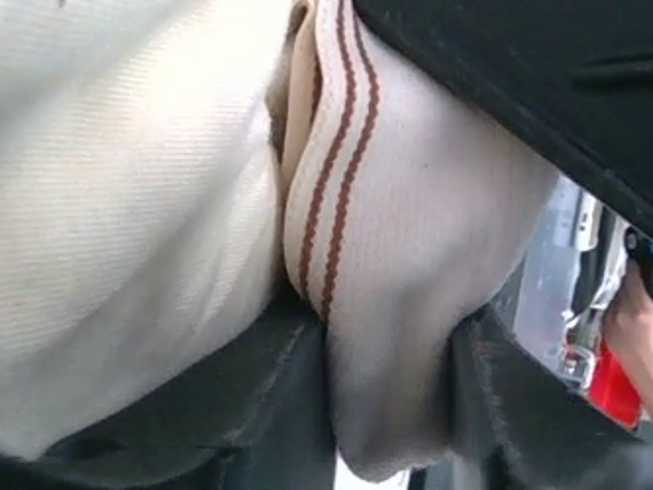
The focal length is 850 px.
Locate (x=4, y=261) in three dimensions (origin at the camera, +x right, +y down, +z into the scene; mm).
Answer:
(-29, 1, 80)

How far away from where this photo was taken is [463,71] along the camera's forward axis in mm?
111

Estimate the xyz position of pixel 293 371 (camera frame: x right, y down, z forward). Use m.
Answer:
(-0.004, 0.015, 0.101)

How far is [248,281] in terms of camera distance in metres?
0.115

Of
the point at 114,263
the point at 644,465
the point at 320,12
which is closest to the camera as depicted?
the point at 644,465

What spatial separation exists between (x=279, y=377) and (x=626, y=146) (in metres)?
0.052

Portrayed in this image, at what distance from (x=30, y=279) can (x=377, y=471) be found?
6.8 cm

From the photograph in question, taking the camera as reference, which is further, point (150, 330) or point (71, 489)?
point (150, 330)

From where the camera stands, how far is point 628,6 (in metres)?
0.102

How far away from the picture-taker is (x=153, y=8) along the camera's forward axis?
0.285ft

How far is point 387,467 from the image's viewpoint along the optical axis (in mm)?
132

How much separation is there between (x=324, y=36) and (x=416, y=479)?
223 mm

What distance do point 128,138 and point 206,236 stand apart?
20 millimetres

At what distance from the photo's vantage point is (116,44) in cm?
8.4

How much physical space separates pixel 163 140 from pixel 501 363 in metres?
0.045

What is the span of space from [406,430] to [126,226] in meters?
0.057

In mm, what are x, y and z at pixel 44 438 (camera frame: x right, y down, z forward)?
(-29, 20, 94)

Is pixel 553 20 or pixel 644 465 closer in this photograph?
pixel 644 465

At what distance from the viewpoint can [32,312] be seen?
8.4 cm

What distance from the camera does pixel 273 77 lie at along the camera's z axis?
11.2 cm

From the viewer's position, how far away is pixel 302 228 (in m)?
0.113

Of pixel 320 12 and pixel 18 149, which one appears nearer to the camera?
pixel 18 149

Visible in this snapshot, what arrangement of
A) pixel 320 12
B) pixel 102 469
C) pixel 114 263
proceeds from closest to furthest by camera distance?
1. pixel 102 469
2. pixel 114 263
3. pixel 320 12
